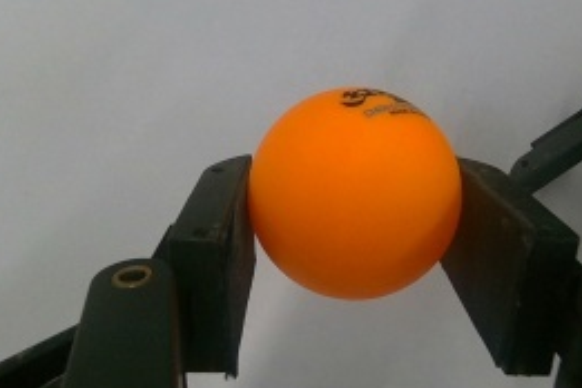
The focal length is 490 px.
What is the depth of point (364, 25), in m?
0.249
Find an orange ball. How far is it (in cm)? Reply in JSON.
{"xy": [355, 192], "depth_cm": 8.0}
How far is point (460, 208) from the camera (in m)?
0.094
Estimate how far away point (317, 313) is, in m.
0.179
